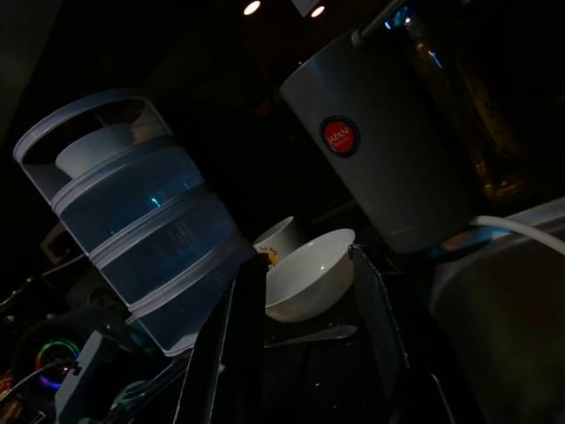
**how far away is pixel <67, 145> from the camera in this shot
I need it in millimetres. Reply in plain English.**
The depth of pixel <67, 145> is 560mm.

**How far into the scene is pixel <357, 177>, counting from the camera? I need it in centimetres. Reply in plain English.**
The estimated depth of pixel <357, 177> from the camera is 40.7cm.

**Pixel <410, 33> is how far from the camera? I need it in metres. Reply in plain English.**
In camera coordinates, pixel <410, 33> has a depth of 0.381m.

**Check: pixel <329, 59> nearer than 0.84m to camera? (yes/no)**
yes

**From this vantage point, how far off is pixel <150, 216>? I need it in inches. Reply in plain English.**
The camera sees pixel <150, 216> at a depth of 22.0in.

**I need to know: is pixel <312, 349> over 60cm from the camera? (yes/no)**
no

